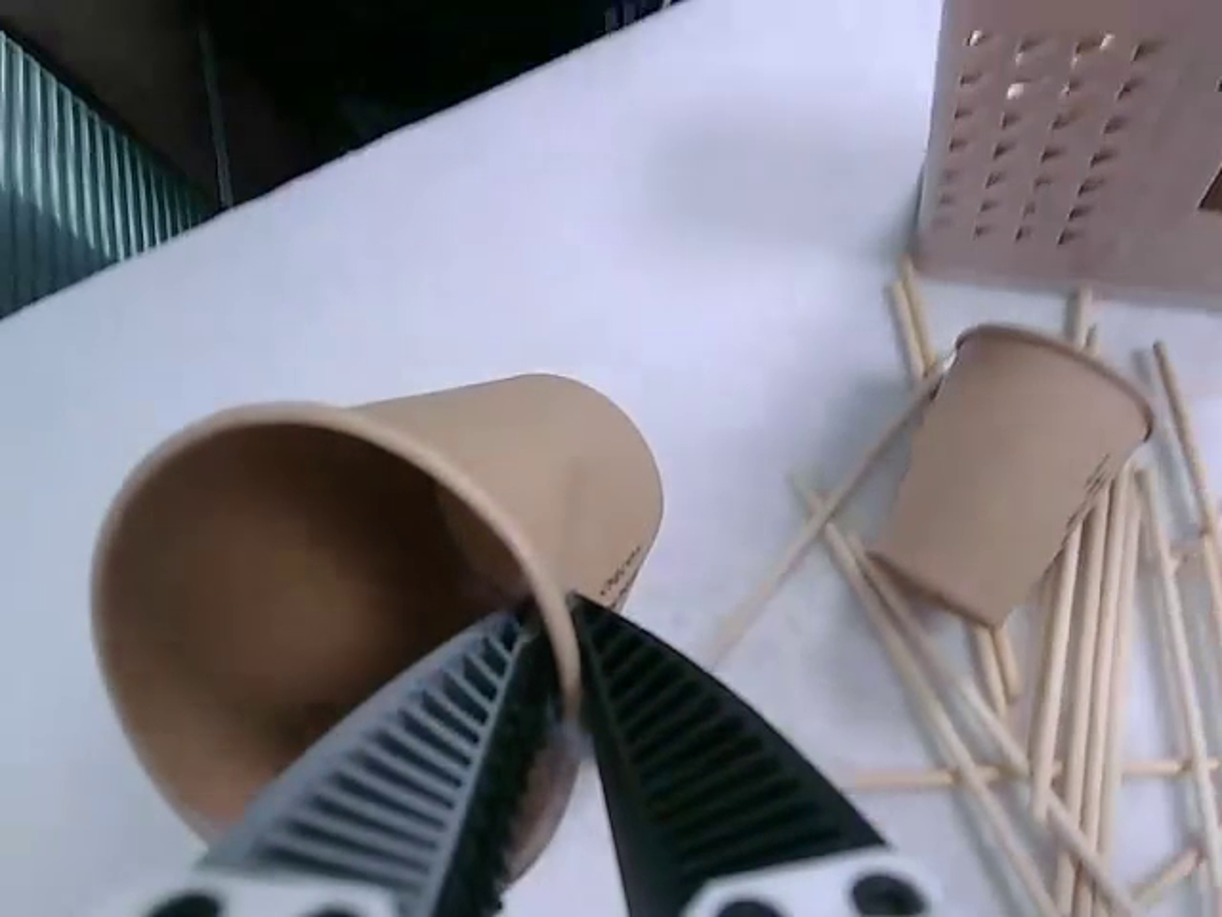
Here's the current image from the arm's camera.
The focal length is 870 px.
**Splitting the photo down the middle, which half would be wrong to throw away if the tan paper cup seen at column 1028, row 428 is needed, right or left?**
right

**With columns numbered from the left edge, is the column shift that would bring the tan paper cup to the centre negative or positive?**
negative

